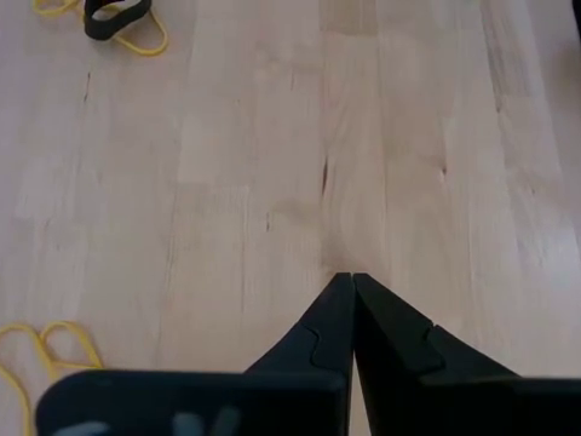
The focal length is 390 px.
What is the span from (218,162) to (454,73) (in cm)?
20.0

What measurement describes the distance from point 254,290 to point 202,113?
0.127m

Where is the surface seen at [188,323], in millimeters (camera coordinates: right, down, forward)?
(-59, 62, 229)

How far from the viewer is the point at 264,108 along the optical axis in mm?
279

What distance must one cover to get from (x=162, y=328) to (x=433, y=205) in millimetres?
193

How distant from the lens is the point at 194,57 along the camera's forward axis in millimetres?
286

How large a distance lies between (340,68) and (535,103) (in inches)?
6.35

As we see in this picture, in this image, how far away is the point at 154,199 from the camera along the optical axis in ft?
0.821

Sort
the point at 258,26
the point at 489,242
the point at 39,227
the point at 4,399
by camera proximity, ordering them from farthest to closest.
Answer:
the point at 258,26, the point at 489,242, the point at 39,227, the point at 4,399

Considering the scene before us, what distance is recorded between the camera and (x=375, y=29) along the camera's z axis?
12.32 inches

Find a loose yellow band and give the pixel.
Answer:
(44,355)

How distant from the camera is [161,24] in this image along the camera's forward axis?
292 mm

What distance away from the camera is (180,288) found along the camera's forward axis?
235mm

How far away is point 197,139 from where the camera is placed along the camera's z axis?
0.873 feet

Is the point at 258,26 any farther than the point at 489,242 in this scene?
Yes

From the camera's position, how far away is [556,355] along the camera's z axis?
0.246 m

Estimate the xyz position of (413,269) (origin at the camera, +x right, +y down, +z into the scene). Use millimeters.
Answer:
(81, 34, 254)

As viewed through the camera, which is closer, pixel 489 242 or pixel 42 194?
pixel 42 194
